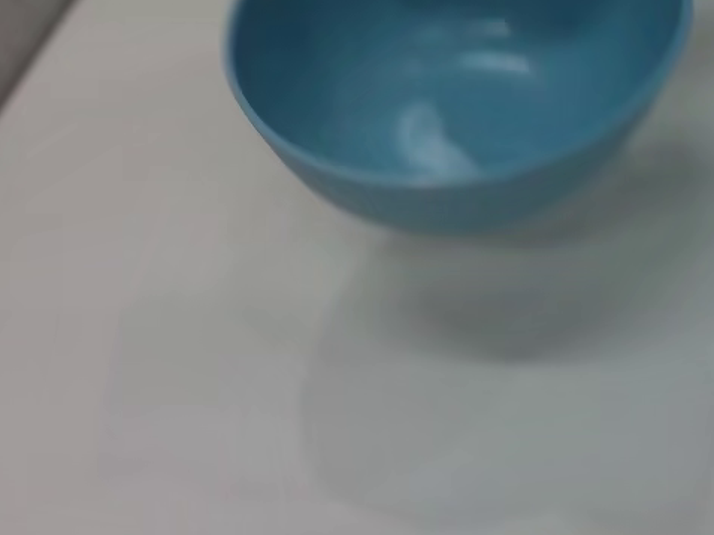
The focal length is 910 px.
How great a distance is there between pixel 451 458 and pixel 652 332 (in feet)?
0.27

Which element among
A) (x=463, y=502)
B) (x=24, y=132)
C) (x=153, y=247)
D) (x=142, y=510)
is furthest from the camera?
(x=24, y=132)

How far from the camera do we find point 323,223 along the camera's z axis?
41.5cm

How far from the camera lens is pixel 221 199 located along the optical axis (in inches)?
17.75

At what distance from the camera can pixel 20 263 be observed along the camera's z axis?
484 millimetres

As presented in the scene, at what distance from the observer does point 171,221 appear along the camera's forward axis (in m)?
0.46

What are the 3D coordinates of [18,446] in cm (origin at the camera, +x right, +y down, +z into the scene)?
(-15.0, 7.9, 39.5)

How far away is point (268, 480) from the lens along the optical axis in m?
0.34

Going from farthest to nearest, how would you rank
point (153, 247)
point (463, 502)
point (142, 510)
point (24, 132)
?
point (24, 132) > point (153, 247) > point (142, 510) > point (463, 502)

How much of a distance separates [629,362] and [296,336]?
13.3cm

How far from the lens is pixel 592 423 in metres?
0.31

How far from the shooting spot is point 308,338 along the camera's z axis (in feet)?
1.24

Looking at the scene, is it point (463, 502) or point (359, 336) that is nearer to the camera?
point (463, 502)

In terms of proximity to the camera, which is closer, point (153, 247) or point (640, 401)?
point (640, 401)

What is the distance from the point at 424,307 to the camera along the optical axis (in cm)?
36.6

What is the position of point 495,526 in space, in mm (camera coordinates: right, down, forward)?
(45, 85, 299)

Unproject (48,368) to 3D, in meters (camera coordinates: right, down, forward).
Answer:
(-0.145, 0.047, 0.420)

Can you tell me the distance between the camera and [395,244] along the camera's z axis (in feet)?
1.29

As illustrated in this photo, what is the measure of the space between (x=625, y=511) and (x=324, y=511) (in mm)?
101

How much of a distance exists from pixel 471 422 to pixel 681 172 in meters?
0.13

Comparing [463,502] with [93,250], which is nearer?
[463,502]

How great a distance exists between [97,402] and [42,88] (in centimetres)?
29.6

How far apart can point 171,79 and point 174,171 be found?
0.291 feet
